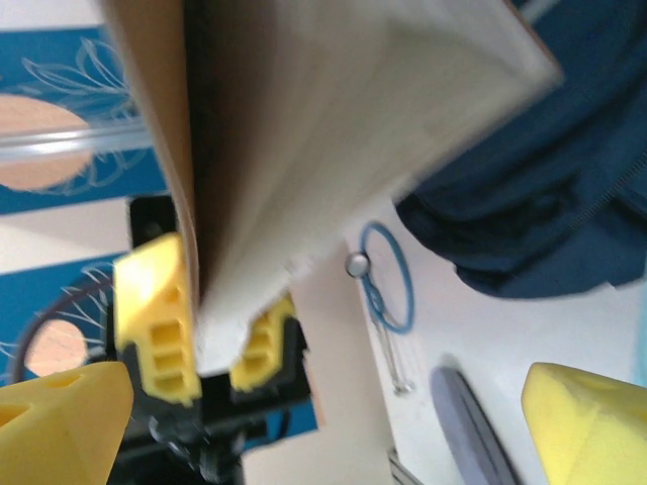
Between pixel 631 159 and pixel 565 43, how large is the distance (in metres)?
0.06

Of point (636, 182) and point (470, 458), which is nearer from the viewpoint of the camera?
point (636, 182)

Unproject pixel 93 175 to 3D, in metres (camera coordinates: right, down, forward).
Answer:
(-0.443, -0.128, 0.767)

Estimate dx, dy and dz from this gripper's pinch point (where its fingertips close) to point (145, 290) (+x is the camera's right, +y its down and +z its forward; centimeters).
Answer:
(-5.9, -1.8, 3.5)

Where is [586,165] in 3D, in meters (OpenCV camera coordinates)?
(0.129, -0.037, 0.189)

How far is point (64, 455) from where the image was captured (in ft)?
0.24

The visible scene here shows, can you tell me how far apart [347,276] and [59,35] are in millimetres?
615

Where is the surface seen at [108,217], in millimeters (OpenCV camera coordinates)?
(-408, -45, 760)

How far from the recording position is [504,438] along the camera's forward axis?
389 mm

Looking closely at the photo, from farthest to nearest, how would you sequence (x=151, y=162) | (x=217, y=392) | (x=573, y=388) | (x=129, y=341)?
(x=151, y=162) > (x=217, y=392) > (x=129, y=341) > (x=573, y=388)

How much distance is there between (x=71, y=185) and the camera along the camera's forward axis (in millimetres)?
754

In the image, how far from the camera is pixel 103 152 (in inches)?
30.63

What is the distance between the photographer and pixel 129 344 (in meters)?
0.13

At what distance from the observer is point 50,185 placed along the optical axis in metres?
0.74

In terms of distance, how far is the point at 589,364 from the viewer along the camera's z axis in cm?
27.4

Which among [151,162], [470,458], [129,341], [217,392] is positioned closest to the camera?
[129,341]

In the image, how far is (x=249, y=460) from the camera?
28.50 inches

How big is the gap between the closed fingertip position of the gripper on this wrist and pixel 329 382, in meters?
0.73

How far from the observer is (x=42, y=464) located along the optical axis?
2.67 inches

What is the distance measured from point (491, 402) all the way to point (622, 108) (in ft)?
1.06

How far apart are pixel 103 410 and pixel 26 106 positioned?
0.77 m

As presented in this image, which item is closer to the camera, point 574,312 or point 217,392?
point 217,392

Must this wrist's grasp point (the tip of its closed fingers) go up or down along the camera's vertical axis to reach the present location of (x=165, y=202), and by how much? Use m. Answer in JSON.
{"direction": "up", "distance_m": 0.056}

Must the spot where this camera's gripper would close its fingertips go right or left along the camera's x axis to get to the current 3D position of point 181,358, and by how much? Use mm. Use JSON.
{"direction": "left", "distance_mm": 52}

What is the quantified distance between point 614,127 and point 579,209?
0.135 ft

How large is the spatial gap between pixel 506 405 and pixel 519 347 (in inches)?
2.92

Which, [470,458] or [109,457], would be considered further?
[470,458]
